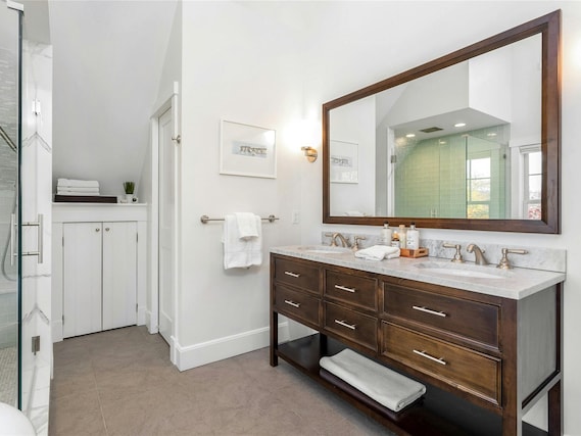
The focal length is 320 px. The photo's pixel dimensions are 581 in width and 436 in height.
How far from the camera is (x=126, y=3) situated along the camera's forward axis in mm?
2302

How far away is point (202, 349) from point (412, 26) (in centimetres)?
263

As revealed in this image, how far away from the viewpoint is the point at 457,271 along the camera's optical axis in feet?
5.65

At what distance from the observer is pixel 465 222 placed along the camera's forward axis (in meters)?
1.83

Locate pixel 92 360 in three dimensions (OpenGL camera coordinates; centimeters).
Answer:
(-148, -107, -236)

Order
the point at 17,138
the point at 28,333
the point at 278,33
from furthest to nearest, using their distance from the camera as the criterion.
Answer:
the point at 278,33 > the point at 28,333 > the point at 17,138

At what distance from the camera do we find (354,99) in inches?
96.4

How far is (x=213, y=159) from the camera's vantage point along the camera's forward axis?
2.41m

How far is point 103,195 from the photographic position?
3239 mm

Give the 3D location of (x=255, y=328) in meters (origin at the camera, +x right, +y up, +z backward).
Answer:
(-0.29, -0.91, -2.68)

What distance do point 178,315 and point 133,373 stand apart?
0.48 m

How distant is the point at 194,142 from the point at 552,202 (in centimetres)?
209

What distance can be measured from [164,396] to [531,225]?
2.20 metres

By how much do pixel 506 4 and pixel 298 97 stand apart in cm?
160

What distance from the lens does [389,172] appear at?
2.25 meters

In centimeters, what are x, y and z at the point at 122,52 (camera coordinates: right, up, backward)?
(-134, 131, -252)

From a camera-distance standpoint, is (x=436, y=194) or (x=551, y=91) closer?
(x=551, y=91)

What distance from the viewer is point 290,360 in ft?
7.20

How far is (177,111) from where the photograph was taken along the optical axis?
7.66 feet

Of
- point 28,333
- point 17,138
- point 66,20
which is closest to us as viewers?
point 17,138

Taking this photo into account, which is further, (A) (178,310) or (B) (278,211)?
(B) (278,211)

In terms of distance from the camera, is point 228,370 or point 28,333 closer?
point 28,333

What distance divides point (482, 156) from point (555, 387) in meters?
1.14
